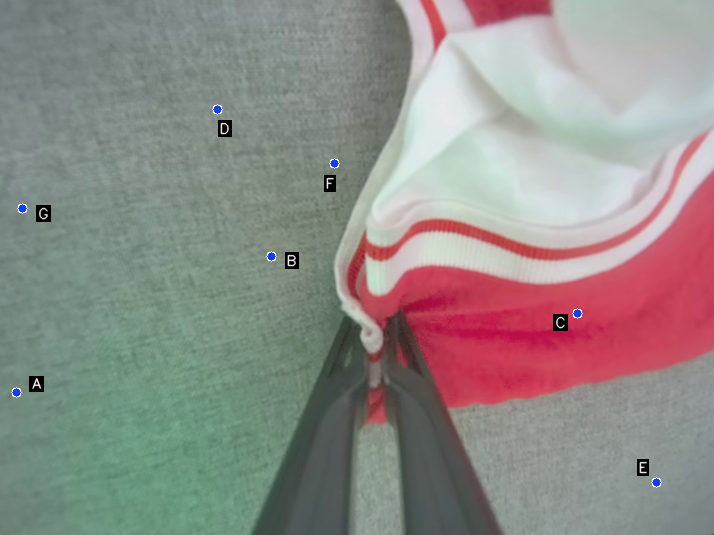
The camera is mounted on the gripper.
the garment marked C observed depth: 108 mm
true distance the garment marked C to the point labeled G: 141 mm
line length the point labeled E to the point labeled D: 202 mm
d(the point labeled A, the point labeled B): 61 mm
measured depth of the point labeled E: 139 mm
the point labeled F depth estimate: 86 mm
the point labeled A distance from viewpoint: 81 mm
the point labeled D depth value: 79 mm
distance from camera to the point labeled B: 86 mm
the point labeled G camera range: 75 mm
